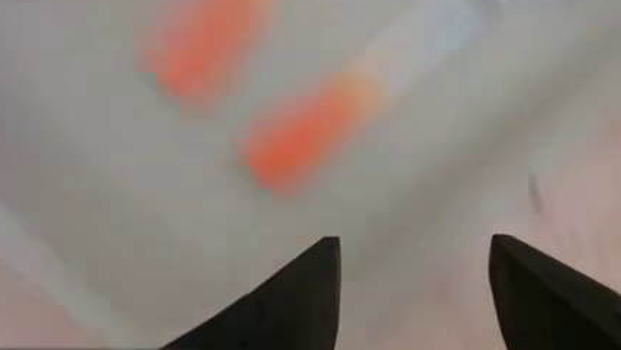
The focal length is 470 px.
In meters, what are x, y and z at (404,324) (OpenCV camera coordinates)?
(0.036, 0.057, 0.175)

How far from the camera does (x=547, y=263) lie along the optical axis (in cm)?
8.3

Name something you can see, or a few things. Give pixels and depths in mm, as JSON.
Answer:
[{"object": "pale green-grey tray", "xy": [61, 159], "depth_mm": 159}]

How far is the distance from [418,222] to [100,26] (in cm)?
12.2

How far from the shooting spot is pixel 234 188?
16.3 centimetres

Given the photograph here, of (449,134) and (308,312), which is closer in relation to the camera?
(308,312)

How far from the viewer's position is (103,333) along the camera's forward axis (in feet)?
0.56

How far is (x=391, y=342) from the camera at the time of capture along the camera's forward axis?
0.18 metres

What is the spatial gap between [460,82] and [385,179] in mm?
43

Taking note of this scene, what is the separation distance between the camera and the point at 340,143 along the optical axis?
0.530 feet

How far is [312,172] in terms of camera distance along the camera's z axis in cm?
16.3

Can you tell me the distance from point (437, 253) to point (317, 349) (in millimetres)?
100

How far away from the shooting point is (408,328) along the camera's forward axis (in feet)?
0.58

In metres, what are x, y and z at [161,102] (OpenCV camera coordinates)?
(-0.047, -0.023, 0.158)

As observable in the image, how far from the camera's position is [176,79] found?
0.514 feet

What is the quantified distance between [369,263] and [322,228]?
2.1cm

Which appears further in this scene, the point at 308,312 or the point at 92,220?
the point at 92,220
